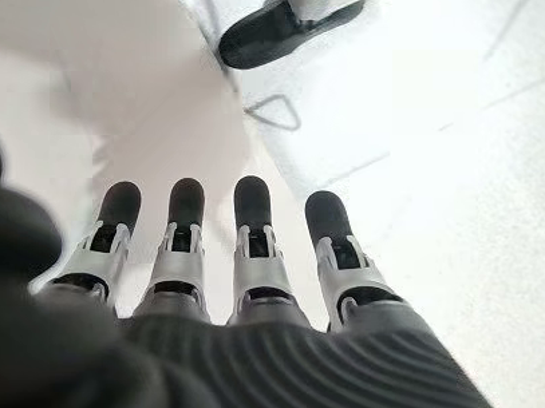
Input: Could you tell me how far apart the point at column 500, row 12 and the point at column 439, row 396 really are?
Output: I get 55.5cm.
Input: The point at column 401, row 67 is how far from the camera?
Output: Somewhere near 52.5cm.
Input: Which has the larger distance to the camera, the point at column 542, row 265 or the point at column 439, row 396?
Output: Farther: the point at column 542, row 265
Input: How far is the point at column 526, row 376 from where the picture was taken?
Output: The depth is 57.9cm.
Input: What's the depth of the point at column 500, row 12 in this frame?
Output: That's 51.1cm.
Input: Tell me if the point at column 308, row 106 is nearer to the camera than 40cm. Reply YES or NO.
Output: NO
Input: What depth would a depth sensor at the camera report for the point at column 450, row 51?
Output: About 52.1cm from the camera.
